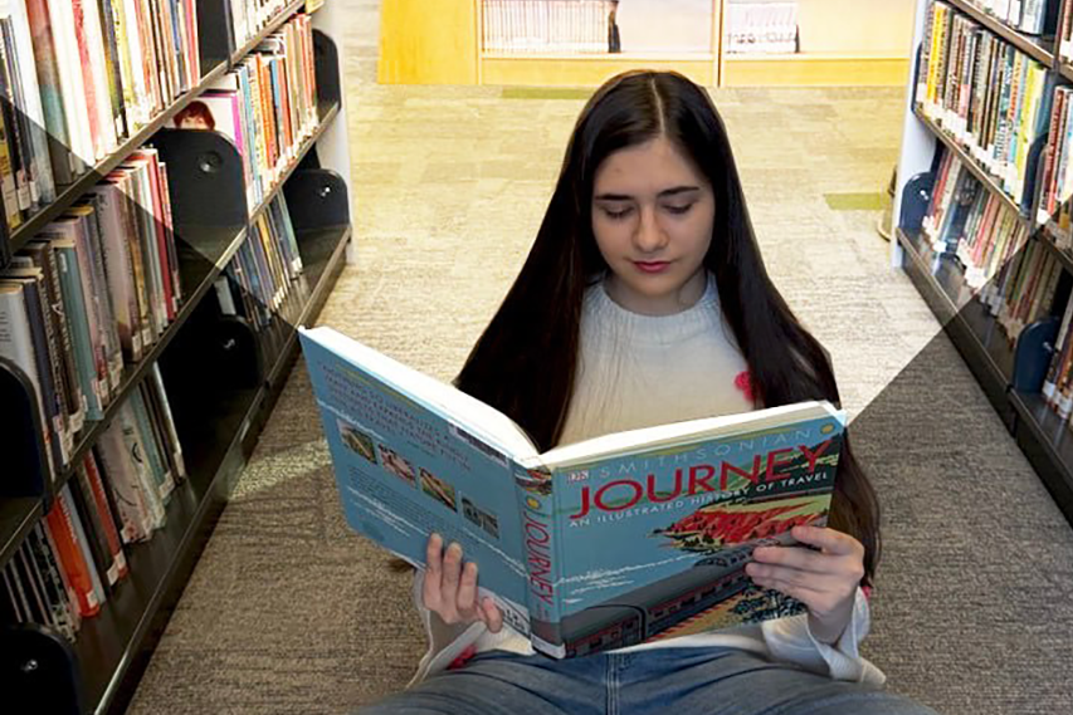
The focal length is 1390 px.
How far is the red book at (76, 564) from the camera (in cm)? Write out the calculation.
Endpoints: (51, 503), (93, 615)
Real span ≈ 15.9 cm
Span in the image = √((93 − 51)² + (615 − 503)²) = 120 px
Depth = focal length × real span / span in the image = 1390 × 15.9 / 120 = 184.2 cm
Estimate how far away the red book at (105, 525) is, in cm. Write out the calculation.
Endpoints: (87, 451), (120, 579)
Real span ≈ 18.9 cm
Span in the image = √((120 − 87)² + (579 − 451)²) = 132 px
Depth = focal length × real span / span in the image = 1390 × 18.9 / 132 = 199.0 cm
